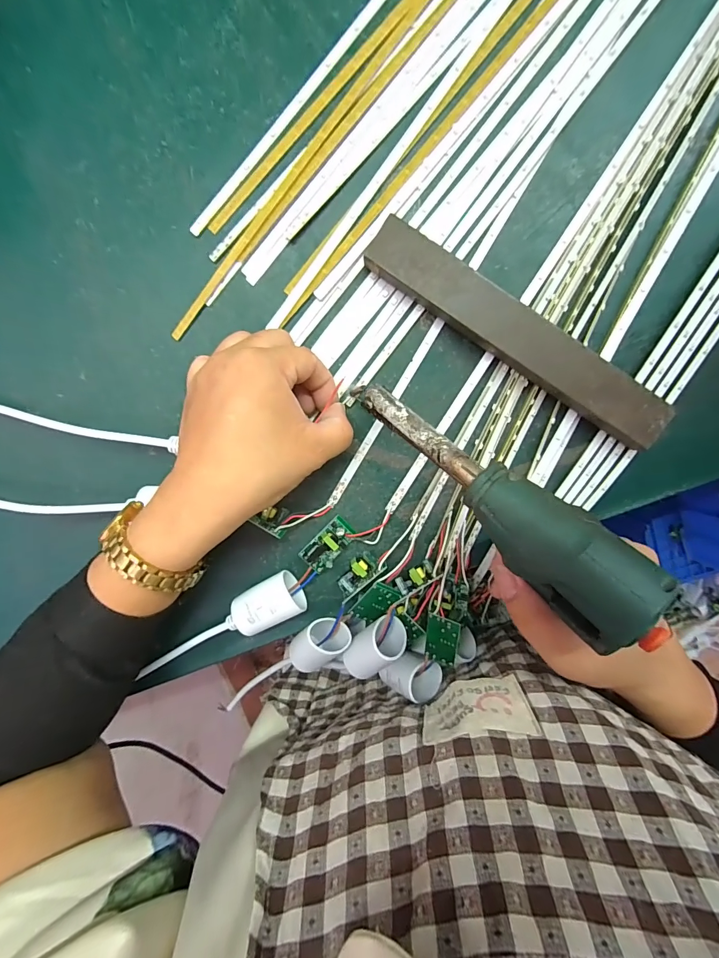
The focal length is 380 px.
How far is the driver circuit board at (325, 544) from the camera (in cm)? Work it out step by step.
Endpoints: (307, 565), (349, 525)
Actual size ≈ 3.9 cm
Size in the image = √((349 − 307)² + (565 − 525)²) = 58 px
Depth = focal length × actual size ÷ size in the image = 380 × 3.9 ÷ 58 = 25.6 cm
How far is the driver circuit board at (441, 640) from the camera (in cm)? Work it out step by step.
Endpoints: (442, 616), (442, 667)
Actual size ≈ 3.2 cm
Size in the image = 667 − 616 = 51 px
Depth = focal length × actual size ÷ size in the image = 380 × 3.2 ÷ 51 = 23.8 cm
